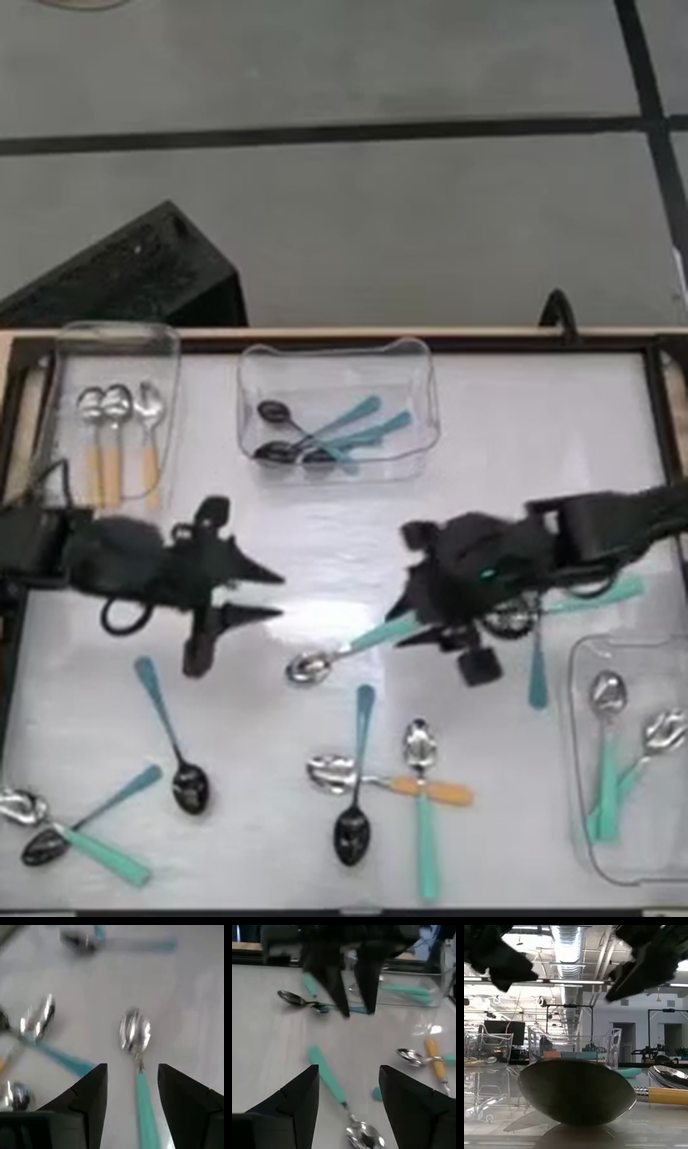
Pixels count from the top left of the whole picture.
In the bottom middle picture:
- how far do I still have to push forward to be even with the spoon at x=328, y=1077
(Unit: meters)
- Looks like 0.166 m.
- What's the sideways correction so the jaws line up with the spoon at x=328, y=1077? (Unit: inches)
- 0.5 in left, more or less.
